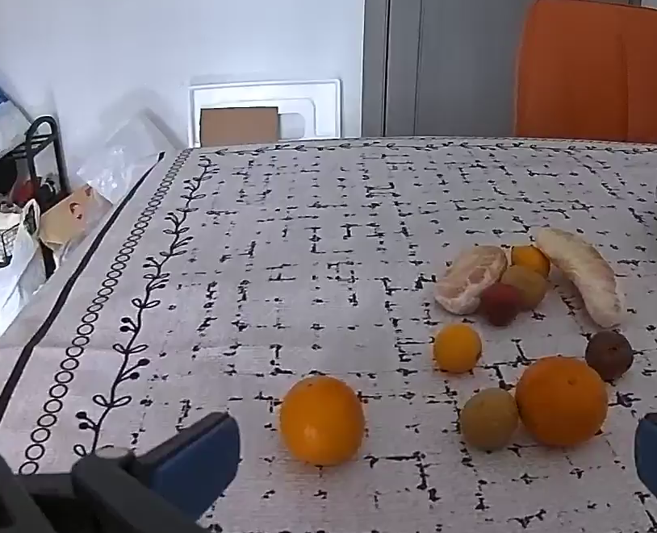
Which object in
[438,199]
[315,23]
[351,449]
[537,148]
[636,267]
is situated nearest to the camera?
[351,449]

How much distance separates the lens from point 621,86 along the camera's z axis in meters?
0.86

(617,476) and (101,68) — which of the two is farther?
(101,68)

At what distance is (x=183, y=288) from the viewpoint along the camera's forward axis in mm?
372

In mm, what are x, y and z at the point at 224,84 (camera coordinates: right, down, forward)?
(-330, -550, 1764)

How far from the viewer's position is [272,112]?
1769 mm

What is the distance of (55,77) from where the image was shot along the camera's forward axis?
174.3cm

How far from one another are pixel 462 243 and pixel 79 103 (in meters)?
1.73

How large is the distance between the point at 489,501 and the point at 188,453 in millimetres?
158

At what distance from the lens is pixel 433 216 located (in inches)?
17.88

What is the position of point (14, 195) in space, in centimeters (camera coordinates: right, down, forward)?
(-103.7, -22.8, 176.2)

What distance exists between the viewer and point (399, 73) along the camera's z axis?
69.14 inches

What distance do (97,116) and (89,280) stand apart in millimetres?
1616

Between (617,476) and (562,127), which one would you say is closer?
(617,476)

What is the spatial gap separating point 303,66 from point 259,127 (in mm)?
228

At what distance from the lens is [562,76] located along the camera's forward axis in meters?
0.80

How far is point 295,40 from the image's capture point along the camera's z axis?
1.72m

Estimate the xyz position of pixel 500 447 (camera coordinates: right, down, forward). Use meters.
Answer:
(0.074, 0.081, 0.250)

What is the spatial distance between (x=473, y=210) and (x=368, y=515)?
0.29 meters

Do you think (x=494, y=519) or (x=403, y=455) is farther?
(x=403, y=455)

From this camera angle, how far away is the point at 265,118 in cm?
177.5

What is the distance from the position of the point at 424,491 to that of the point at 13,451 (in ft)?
0.65

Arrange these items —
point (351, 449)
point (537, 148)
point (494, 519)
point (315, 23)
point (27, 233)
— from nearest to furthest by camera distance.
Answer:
point (494, 519)
point (351, 449)
point (537, 148)
point (27, 233)
point (315, 23)
